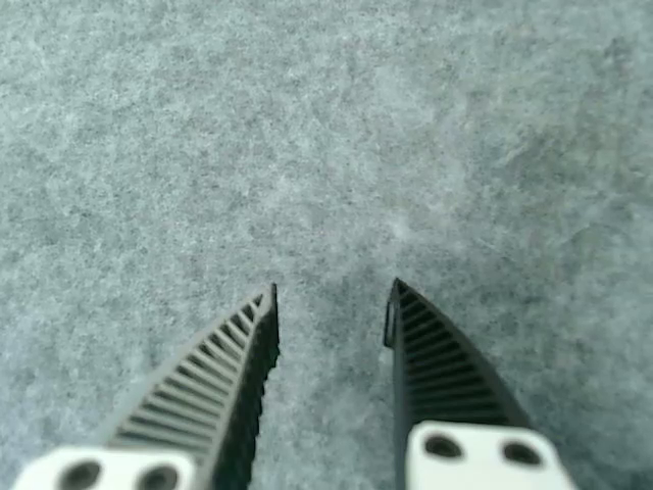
Operator: Is the camera more than 34 centimeters away from the spot at (242, 163)? Answer yes or no.
Robot: No.
Operator: What depth would a depth sensor at the camera report for the spot at (643, 126)? A rough figure will do. Tell me briefly.
Robot: Roughly 13 centimeters from the viewpoint.
Operator: Work out which of the spot at (633, 461) and the spot at (72, 207) is closer to the camera. Tell me briefly.
Robot: The spot at (633, 461) is closest.
Operator: The spot at (338, 326) is less than 30 centimeters from camera, true? Answer yes or no.
Robot: Yes.
Operator: Let me check the distance from the spot at (249, 230) to the spot at (633, 461). A rough figure will do. Tell me briefly.
Robot: It comes to 12 centimeters.
